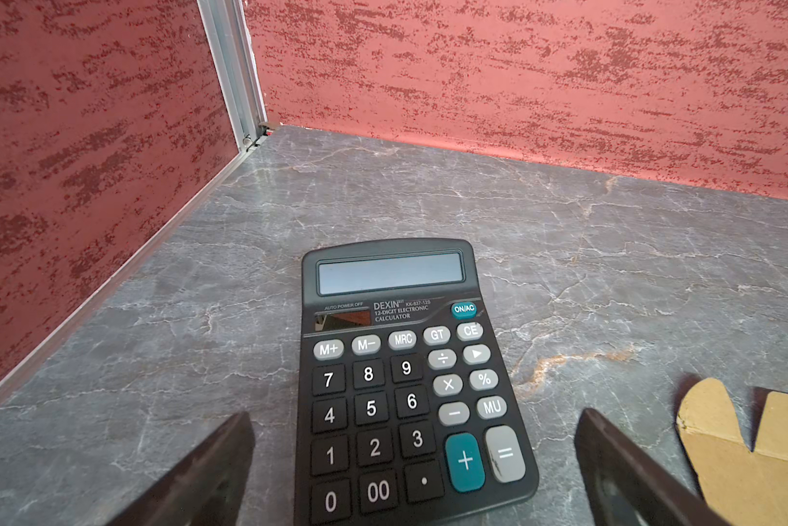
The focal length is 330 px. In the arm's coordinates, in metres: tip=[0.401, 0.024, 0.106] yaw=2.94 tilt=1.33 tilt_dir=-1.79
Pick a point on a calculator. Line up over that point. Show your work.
Calculator: pixel (415, 453)
Going straight down, the gripper lands at: (396, 511)
Gap right in the image ≈ 0.008 m
Gap up in the image ≈ 0.021 m
Image right, in the arm's axes = (cos(yaw), sin(yaw)) = (cos(2.94), sin(2.94)) = (-0.980, 0.200)
Image up, in the arm's axes = (-sin(yaw), cos(yaw)) = (-0.200, -0.980)
Move = gap right × image right + gap up × image up = 0.008 × (-0.980, 0.200) + 0.021 × (-0.200, -0.980) = (-0.012, -0.019) m
Goal = tip + move = (0.401, 0.024) + (-0.012, -0.019) = (0.389, 0.005) m
Distance to move = √((-0.012)² + (-0.019)²) = 0.022 m
Lined up before the move (within 0.02 m)? 0.022 ≥ 0.02, so no
